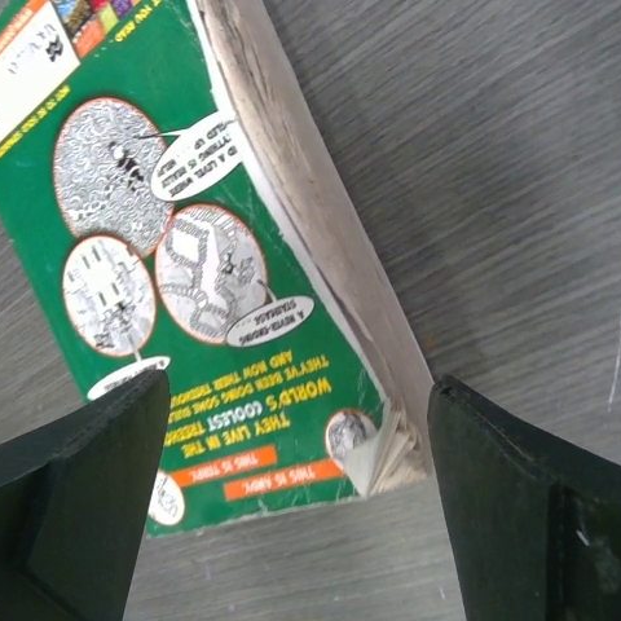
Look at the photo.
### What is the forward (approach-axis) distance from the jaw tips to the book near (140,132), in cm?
About 7.7 centimeters

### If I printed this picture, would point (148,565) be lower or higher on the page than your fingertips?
Lower

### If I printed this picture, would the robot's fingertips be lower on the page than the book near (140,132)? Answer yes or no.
Yes

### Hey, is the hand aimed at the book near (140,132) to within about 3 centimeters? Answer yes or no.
No

